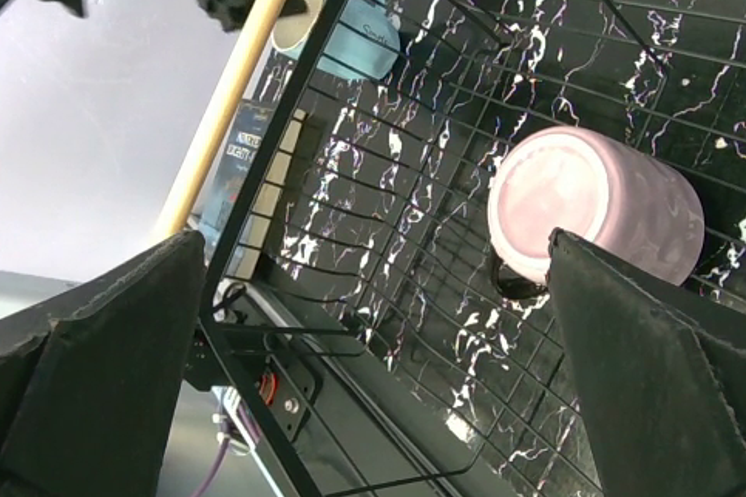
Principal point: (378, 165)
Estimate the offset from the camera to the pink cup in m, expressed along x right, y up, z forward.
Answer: 0.098, -0.008, 0.299
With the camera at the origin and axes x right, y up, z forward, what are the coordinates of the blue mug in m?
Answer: -0.014, 0.114, 0.566
